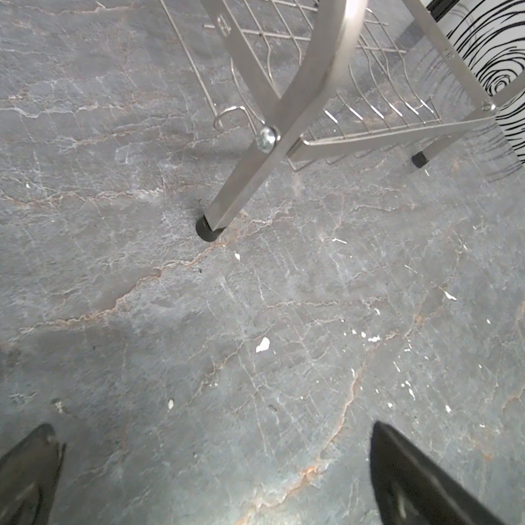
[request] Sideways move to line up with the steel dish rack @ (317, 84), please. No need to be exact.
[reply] right: 39mm
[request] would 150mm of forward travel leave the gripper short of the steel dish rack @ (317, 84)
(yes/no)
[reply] no
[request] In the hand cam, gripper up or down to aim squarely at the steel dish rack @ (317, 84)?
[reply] up
